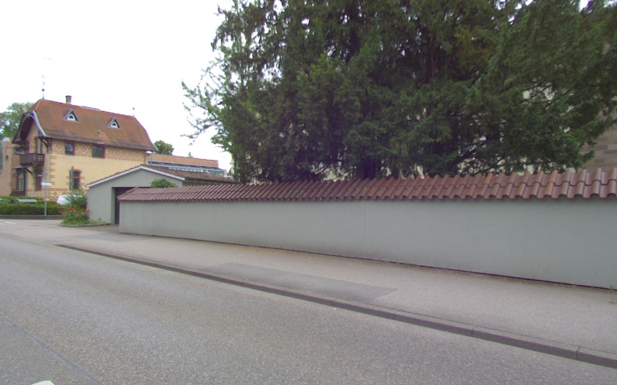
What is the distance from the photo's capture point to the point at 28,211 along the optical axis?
27800mm

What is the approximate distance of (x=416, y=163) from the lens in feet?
33.1

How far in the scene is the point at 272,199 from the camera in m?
11.1

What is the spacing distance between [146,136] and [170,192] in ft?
131

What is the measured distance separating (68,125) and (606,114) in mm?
47516

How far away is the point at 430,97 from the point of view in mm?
9353

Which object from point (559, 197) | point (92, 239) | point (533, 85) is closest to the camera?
point (559, 197)

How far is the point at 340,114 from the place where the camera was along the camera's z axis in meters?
10.1

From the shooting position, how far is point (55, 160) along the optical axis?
4147 cm

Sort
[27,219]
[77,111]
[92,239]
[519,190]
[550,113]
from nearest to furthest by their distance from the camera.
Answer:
1. [519,190]
2. [550,113]
3. [92,239]
4. [27,219]
5. [77,111]

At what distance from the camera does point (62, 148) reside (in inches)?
1653

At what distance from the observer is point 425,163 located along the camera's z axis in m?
10.2

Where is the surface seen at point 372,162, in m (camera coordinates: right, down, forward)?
(1.65, -0.76, 10.64)

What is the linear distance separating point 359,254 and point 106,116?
156ft

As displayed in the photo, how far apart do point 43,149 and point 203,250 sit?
39163 mm

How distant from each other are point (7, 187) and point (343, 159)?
173 feet

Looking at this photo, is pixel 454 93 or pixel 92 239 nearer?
pixel 454 93

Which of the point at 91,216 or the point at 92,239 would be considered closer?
the point at 92,239

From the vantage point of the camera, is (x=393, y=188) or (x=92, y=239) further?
(x=92, y=239)

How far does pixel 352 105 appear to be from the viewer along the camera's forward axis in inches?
363

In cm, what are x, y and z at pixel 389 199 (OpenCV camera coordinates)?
(174, 15, 887)

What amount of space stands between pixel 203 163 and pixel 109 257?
6761cm

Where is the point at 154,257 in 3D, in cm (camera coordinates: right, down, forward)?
(-391, 160, 1054)
